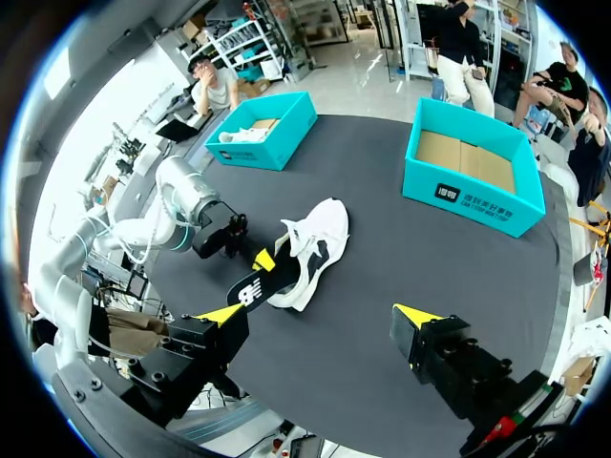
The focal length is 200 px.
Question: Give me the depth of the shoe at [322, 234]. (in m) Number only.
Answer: 0.440

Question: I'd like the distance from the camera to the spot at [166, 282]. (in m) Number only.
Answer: 0.635

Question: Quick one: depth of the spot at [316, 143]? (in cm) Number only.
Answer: 65.8

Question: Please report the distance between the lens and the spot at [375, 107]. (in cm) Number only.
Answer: 184.8

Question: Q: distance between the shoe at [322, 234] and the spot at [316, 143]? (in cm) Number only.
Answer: 38.9

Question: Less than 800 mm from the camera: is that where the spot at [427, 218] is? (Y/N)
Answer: Y.

